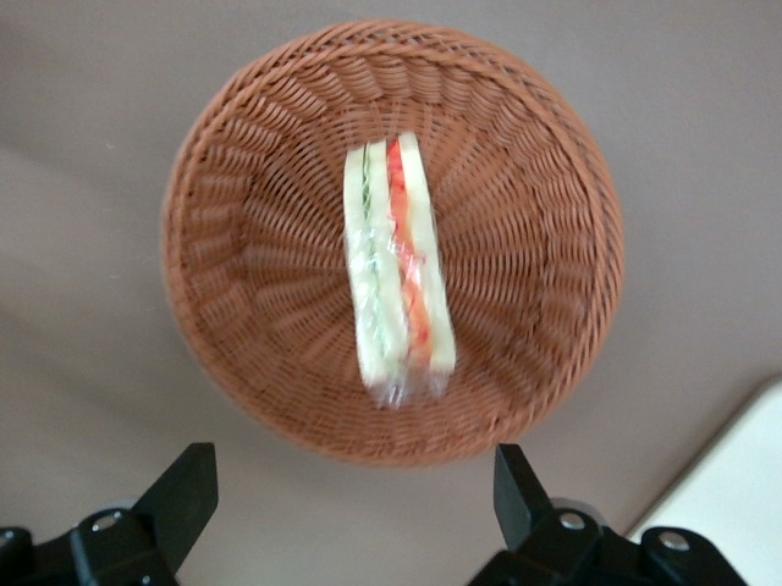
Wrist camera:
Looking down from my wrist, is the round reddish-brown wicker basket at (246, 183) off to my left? Yes
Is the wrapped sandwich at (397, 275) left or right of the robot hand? Right
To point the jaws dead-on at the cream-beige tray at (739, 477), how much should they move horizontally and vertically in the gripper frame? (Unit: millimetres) 304 millimetres right; 135 millimetres down
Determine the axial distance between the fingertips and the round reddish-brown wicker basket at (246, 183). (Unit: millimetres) Around 182 millimetres
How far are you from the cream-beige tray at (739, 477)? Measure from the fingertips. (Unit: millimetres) Around 394 millimetres
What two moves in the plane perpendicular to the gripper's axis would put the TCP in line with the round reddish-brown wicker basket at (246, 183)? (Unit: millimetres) 89 millimetres left; 103 millimetres up
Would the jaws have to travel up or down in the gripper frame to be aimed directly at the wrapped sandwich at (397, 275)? Up
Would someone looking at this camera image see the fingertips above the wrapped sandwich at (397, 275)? No
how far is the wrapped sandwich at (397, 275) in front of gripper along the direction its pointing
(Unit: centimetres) Around 9.7 centimetres
